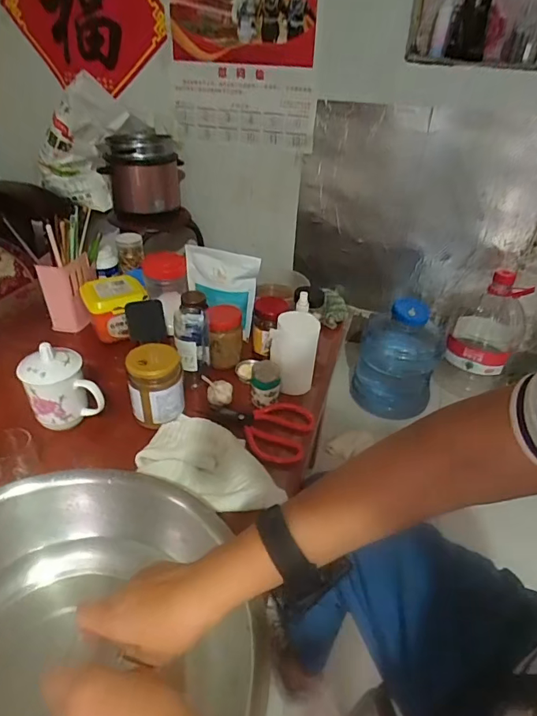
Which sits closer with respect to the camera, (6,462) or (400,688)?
(400,688)

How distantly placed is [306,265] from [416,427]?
1.347 meters

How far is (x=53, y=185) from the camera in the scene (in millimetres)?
1517

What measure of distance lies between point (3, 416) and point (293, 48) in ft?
4.060

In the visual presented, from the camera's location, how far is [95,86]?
1.255 meters

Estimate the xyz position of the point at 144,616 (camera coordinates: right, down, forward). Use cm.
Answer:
(-9.5, 19.8, 34.8)

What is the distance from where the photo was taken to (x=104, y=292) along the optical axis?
85.8cm

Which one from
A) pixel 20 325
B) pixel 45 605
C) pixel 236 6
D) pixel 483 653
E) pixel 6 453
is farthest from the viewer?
pixel 236 6

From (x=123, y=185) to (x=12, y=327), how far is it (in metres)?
0.700

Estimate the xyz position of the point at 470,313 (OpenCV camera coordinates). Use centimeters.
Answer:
(68.5, -15.2, 153.7)

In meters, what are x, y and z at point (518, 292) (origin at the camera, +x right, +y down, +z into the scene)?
(0.740, -0.194, 1.344)

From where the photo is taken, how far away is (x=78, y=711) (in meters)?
0.299

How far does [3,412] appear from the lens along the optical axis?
751 millimetres

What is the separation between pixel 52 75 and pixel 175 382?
1413 mm

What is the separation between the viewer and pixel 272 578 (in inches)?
13.40

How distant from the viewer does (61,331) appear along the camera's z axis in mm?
903

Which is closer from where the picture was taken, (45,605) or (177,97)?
(45,605)

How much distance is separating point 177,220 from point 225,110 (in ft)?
1.262

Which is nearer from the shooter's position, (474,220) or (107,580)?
(107,580)

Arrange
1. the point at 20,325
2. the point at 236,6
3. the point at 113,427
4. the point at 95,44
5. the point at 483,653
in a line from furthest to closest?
the point at 95,44 → the point at 236,6 → the point at 20,325 → the point at 113,427 → the point at 483,653

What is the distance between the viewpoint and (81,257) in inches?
34.34

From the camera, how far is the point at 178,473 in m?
0.605

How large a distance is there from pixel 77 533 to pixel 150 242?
1.282 metres
